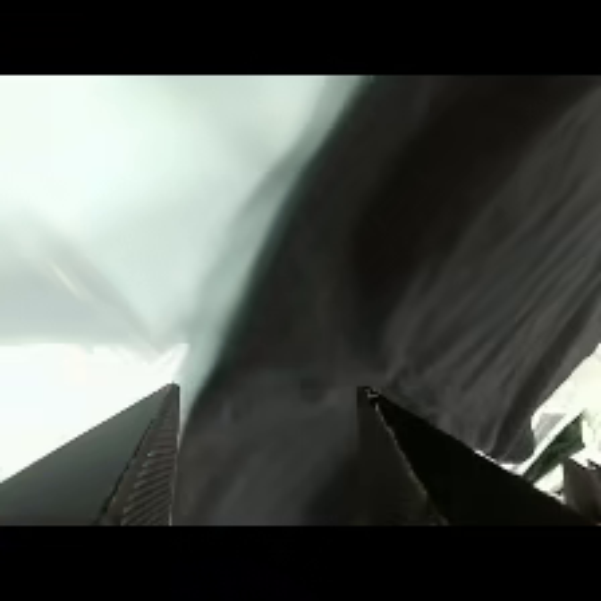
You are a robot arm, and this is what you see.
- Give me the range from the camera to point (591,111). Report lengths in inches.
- 11.3 in.
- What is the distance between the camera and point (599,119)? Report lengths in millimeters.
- 295 mm.
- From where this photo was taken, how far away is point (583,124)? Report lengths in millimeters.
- 292 mm.
